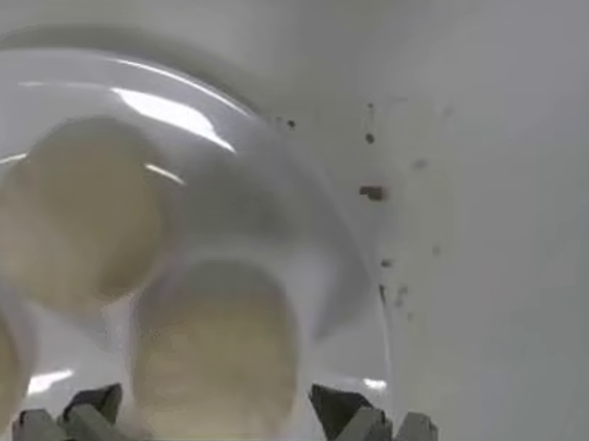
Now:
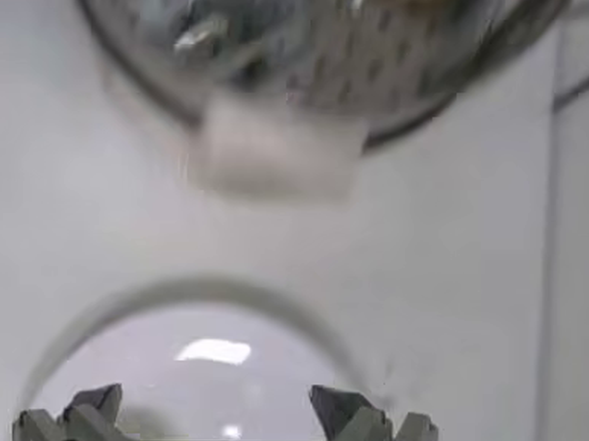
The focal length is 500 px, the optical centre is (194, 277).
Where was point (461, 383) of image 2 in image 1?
[445, 196]
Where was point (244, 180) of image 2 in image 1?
out of view
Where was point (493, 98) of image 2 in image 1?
out of view
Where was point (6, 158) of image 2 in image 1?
out of view
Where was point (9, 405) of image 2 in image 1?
out of view
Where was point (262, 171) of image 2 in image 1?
out of view
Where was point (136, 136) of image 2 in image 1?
out of view
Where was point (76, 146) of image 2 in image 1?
out of view
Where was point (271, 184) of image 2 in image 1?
out of view
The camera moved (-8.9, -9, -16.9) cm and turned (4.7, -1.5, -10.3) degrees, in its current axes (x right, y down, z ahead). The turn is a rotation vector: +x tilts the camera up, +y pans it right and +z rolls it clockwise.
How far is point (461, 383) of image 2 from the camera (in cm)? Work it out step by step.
Same point in image 1: (445, 196)
Lens distortion: small
With the camera's turn undone = (445, 196) rotated by (-4.7, 1.5, 10.3) degrees = (467, 284)
Disparity in y = 284 − 383 = -99 px
Pixels from centre = 284 − 277 = 7 px
Depth = (focal length × move down − pixels from centre × move ahead) ÷ disparity = (500 × (-9) − 7 × (-16.9)) ÷ (-99) = (-4500 − (-118.3)) ÷ (-99) = -4381.7 ÷ (-99) = 44.3 cm
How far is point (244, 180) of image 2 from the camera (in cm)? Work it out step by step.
Same point in image 1: out of view, so can't triangulate
Estimated depth ≈ 42.8 cm
